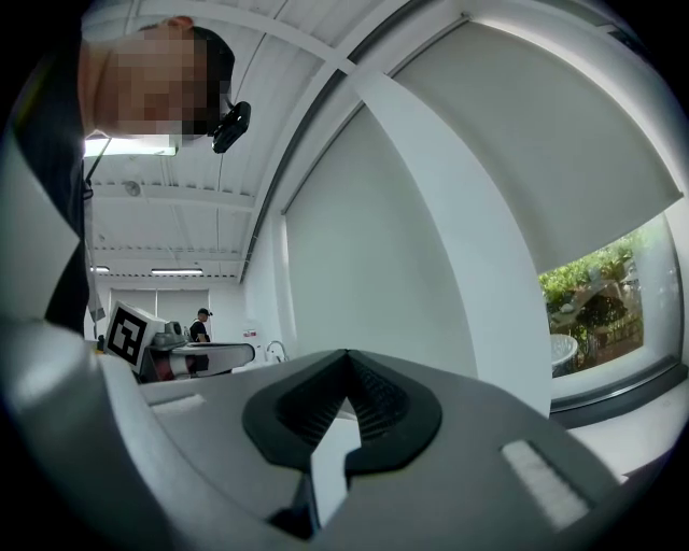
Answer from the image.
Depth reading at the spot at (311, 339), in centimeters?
129.3 cm.
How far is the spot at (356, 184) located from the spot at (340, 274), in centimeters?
56.8 cm.
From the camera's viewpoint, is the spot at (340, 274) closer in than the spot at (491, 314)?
No.
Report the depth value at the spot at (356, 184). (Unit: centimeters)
91.6 cm.
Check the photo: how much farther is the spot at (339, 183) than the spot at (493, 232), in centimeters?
72.9 cm.
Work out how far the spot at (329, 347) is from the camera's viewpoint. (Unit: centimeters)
108.5 cm.
